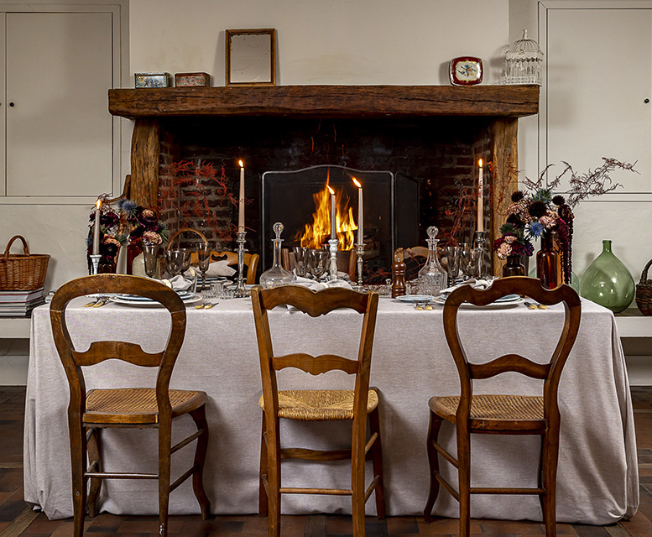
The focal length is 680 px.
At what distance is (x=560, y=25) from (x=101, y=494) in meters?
3.81

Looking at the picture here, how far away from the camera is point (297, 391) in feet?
7.41

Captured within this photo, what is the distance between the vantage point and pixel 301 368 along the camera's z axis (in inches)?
76.2

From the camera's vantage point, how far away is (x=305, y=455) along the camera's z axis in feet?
6.83

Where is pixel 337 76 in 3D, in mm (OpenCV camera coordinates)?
(70, -1143, 4055)

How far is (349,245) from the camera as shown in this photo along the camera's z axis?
4527 millimetres

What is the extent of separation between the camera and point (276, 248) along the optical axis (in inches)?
102

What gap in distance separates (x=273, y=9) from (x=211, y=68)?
508 mm

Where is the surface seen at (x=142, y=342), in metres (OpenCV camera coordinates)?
(-0.64, 0.26, 2.36)

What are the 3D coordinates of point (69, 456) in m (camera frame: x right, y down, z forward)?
(-0.90, 0.66, 2.39)

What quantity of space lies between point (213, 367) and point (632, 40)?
3560 millimetres

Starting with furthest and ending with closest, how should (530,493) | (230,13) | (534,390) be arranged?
(230,13)
(534,390)
(530,493)

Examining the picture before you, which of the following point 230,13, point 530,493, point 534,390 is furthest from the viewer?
point 230,13

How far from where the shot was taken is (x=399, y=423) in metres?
2.38

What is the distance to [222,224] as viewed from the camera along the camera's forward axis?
186 inches

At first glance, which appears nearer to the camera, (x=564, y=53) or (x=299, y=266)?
(x=299, y=266)

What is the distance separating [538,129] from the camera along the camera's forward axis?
4402 mm

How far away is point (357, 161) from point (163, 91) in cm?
139

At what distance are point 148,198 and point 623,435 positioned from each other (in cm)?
289

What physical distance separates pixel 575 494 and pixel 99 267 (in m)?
2.04

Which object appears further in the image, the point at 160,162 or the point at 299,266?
the point at 160,162

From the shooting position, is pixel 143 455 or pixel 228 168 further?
pixel 228 168

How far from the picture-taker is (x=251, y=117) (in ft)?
13.6
